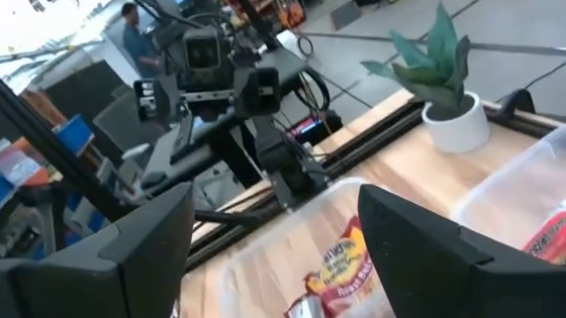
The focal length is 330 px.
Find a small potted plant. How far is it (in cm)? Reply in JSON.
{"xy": [432, 76], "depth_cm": 54.8}
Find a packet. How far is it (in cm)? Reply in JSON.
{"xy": [345, 282], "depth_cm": 42.2}
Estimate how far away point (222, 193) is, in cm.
307.0
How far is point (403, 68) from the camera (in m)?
0.535
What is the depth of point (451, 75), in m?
0.550
